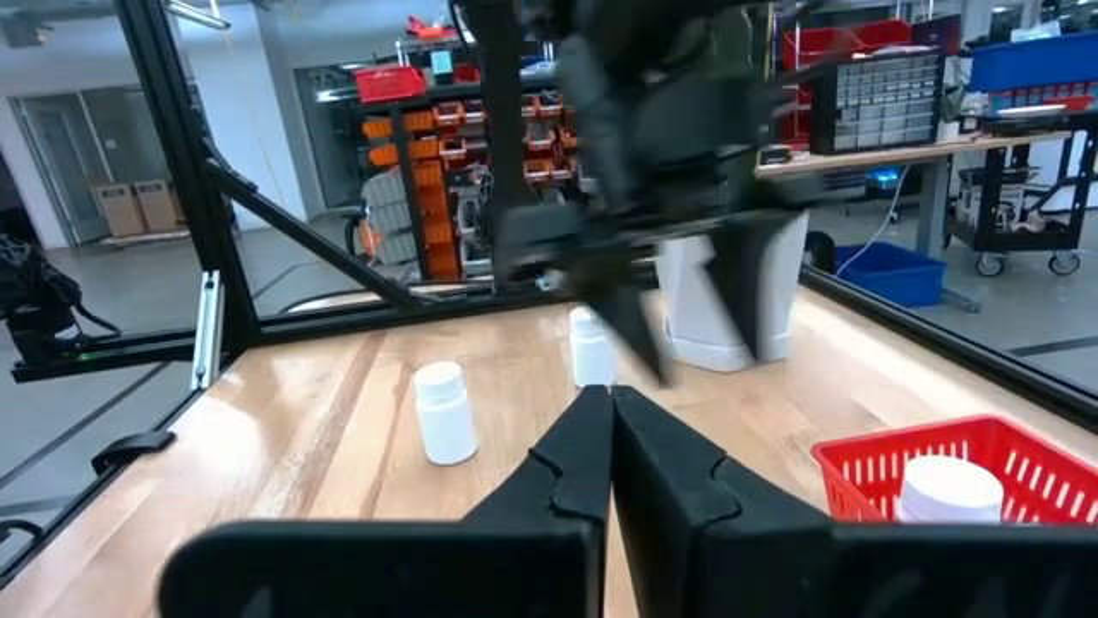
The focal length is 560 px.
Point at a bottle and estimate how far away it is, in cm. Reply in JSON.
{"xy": [443, 411], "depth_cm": 41.1}
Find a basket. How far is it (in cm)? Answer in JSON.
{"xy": [1050, 483], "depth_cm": 28.2}
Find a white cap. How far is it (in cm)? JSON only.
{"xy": [951, 491], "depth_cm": 23.7}
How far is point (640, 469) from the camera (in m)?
0.077
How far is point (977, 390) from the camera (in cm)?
43.2
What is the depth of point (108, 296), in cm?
345.0
